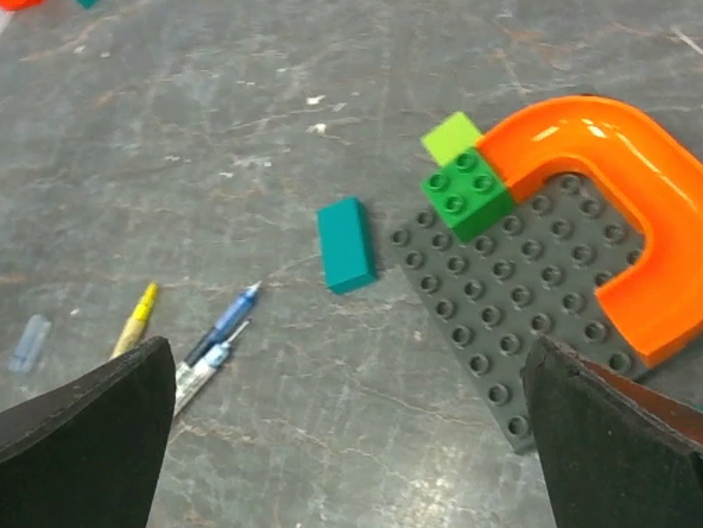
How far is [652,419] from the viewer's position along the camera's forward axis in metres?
0.092

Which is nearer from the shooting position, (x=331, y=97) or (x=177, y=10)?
(x=331, y=97)

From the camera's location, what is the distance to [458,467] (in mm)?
262

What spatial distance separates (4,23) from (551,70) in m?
0.646

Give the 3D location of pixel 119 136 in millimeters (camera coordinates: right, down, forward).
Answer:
(-188, -103, 490)

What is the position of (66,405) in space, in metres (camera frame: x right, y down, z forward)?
(-0.047, 0.023, 0.098)

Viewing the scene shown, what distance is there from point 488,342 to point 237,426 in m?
0.146

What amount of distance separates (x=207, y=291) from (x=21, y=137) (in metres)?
0.323

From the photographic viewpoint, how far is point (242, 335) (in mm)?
349

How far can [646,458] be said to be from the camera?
0.278ft

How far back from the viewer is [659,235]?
0.774 feet

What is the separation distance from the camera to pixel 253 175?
0.396 meters

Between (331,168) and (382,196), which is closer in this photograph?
(382,196)

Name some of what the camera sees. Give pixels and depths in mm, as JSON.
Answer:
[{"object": "studded plate", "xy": [519, 292], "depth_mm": 270}, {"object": "orange arch", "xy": [660, 208], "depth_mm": 239}]

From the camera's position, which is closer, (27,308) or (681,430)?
(681,430)

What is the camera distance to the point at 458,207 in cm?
27.6

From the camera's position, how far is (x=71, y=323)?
1.403 feet

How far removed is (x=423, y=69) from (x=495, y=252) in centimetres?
13.8
